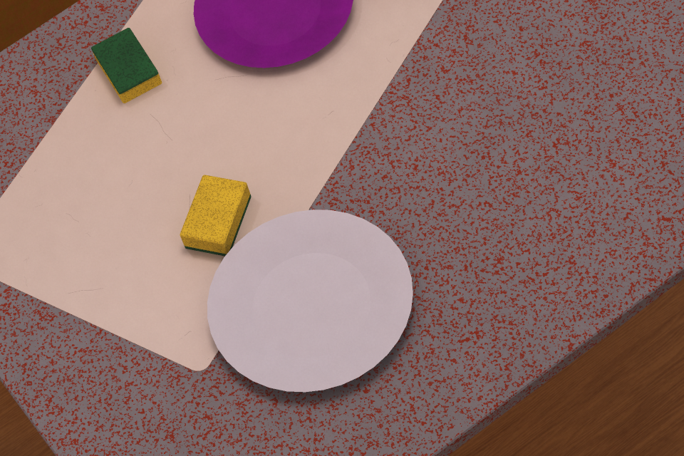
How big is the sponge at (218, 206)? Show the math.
Physical size ≈ 10.3 cm
Edges: (202, 251), (228, 180)
Size in pixels = √((228 − 202)² + (251 − 180)²) = 76 px
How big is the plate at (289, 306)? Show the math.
Physical size ≈ 26.6 cm
Edges: (210, 329), (409, 272)
Size in pixels = √((409 − 210)² + (329 − 272)²) = 207 px
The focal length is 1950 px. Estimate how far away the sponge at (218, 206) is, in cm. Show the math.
Distance = focal length × physical size / size in pixels = 1950 × 10.3 / 76 = 264.3 cm
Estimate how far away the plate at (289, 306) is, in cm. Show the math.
Distance = focal length × physical size / size in pixels = 1950 × 26.6 / 207 = 250.6 cm
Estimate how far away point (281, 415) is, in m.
2.45
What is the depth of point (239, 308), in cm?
252.6
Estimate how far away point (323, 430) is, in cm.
242.9
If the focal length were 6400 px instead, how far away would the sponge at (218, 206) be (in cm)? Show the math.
Distance = focal length × physical size / size in pixels = 6400 × 10.3 / 76 = 867.4 cm
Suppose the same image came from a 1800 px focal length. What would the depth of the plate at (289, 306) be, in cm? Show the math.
Distance = focal length × physical size / size in pixels = 1800 × 26.6 / 207 = 231.3 cm
